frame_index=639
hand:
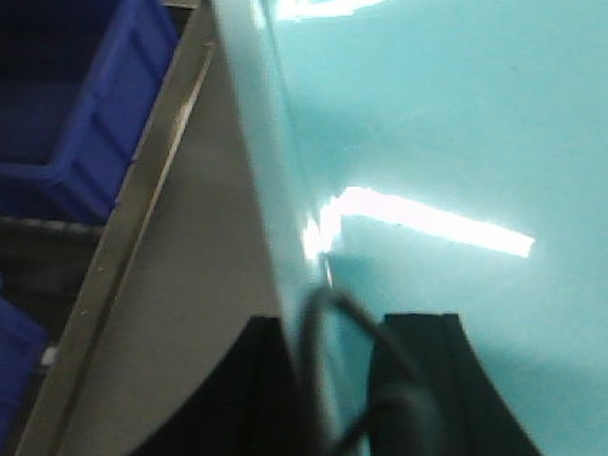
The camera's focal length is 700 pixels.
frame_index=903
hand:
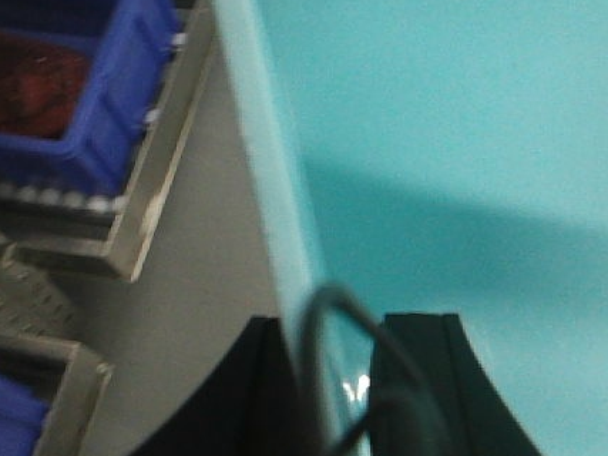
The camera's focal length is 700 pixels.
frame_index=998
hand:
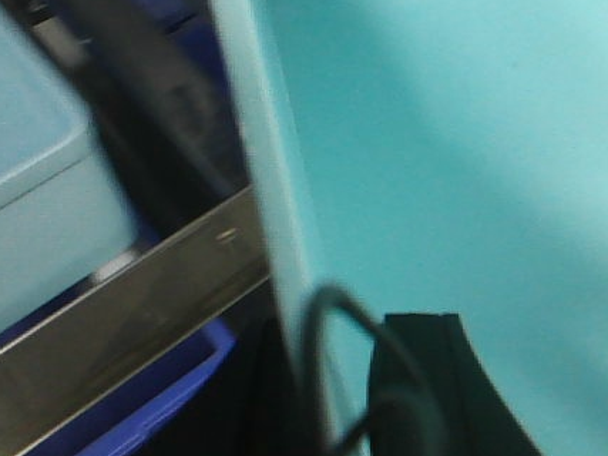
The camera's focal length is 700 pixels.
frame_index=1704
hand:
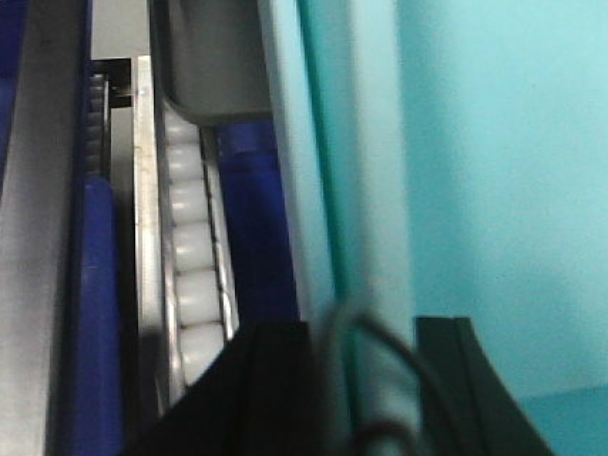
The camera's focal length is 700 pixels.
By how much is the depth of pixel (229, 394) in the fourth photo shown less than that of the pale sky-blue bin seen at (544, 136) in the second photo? 4.3 in
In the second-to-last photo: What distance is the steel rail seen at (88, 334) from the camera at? roughly 13.3 in
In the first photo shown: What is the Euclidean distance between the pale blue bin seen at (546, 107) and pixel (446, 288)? roughly 2.3 in
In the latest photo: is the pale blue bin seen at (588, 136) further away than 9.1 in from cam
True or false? false
